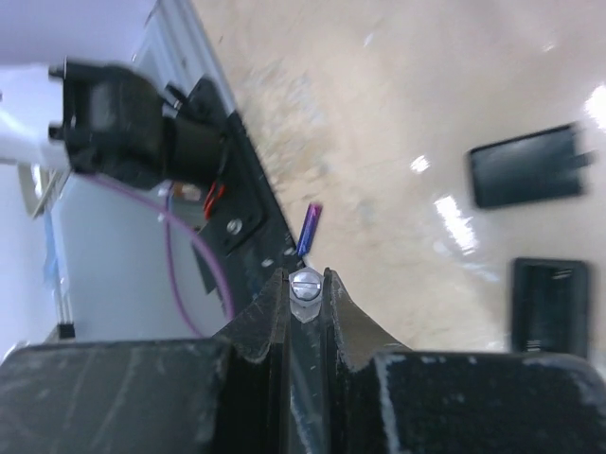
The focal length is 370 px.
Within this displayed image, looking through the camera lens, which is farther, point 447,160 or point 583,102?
point 447,160

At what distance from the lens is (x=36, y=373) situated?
0.033 metres

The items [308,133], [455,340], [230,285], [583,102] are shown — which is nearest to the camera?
[583,102]

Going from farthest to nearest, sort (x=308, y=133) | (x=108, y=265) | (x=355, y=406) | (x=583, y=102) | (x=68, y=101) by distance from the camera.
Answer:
(x=108, y=265) → (x=308, y=133) → (x=68, y=101) → (x=583, y=102) → (x=355, y=406)

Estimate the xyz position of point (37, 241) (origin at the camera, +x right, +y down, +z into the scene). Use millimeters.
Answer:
(-634, 21, 854)

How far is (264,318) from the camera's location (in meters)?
0.094

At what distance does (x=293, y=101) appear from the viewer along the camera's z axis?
1.102ft

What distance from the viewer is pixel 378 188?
0.894 ft

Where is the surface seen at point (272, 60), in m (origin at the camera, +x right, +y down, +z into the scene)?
(-0.037, -0.167, 0.358)

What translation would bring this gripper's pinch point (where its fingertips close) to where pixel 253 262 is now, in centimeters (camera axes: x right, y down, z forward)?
(-5.2, 1.0, 20.1)

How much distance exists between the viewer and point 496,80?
22.3cm

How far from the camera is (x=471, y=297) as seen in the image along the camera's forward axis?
0.740 feet

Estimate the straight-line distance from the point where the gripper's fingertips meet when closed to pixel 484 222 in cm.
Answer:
13.1

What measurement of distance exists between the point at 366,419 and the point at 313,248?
0.857 feet

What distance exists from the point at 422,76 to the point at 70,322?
703 millimetres

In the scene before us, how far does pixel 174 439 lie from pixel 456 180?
0.234 metres

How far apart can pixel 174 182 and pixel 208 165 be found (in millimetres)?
36

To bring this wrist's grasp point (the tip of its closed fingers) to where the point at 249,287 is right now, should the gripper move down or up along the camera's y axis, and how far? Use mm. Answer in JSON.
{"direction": "down", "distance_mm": 33}

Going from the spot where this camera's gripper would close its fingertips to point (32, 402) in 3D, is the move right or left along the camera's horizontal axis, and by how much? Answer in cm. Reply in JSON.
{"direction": "left", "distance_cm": 2.2}

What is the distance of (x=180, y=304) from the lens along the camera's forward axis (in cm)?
42.4

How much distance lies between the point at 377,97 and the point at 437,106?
50 millimetres

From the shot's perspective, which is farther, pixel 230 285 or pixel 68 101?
pixel 230 285

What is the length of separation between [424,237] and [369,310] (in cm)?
6.7

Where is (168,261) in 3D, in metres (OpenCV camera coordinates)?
(-0.170, 0.034, 0.444)

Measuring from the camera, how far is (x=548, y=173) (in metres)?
0.198

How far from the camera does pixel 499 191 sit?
0.213m

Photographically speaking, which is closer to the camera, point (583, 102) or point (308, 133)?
point (583, 102)
